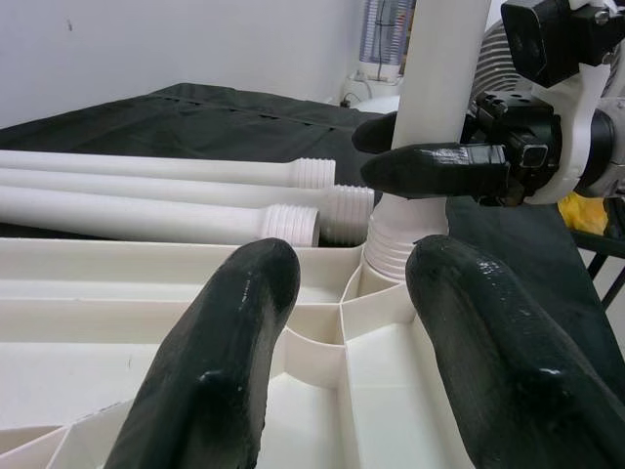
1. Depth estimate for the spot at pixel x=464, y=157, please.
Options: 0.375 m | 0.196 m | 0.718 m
0.196 m
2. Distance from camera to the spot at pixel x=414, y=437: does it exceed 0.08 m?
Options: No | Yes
Yes
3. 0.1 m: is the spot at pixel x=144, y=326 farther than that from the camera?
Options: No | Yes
Yes
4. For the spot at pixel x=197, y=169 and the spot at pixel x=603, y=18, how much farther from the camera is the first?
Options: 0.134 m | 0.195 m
0.195 m
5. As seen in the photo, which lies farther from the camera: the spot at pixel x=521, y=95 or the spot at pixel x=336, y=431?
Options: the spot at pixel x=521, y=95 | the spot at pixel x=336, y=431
the spot at pixel x=521, y=95
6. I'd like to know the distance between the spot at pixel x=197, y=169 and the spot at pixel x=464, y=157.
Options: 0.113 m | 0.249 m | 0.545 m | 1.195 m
0.249 m
